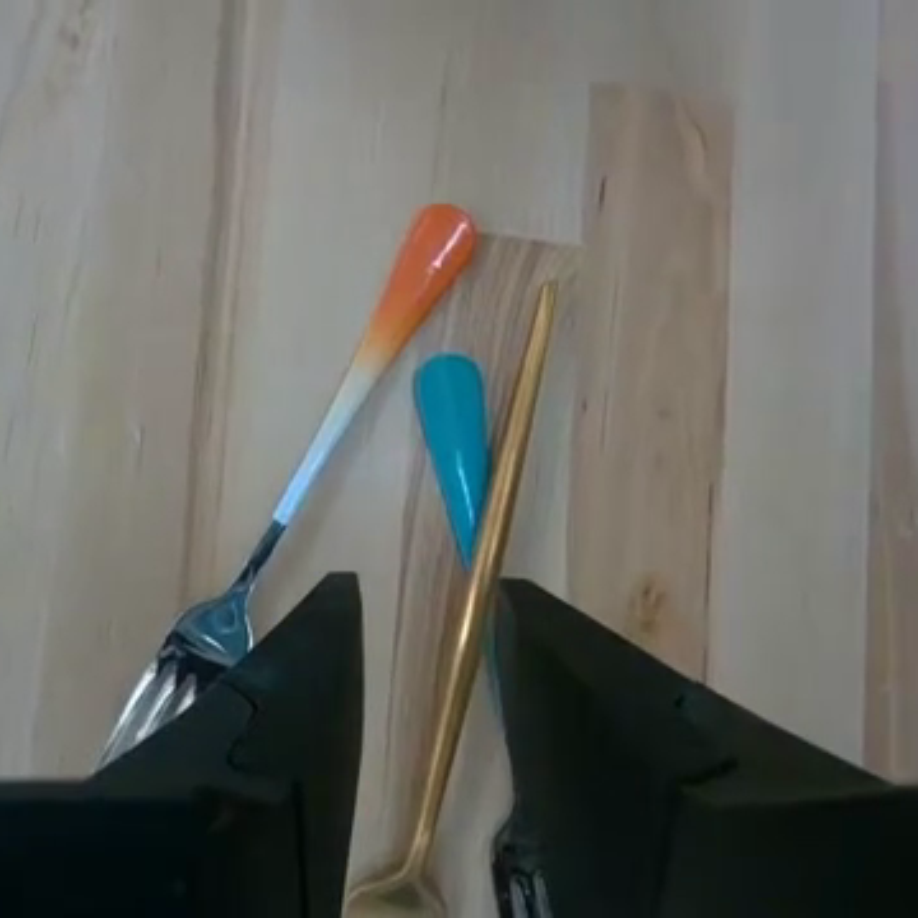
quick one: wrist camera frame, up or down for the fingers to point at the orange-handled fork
up
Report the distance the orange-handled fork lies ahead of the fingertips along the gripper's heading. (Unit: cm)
12.7 cm
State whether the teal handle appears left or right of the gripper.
right
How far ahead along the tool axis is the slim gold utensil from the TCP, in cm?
10.5 cm
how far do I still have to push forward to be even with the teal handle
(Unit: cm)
10.9 cm
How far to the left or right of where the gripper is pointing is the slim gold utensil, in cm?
right 2.8 cm
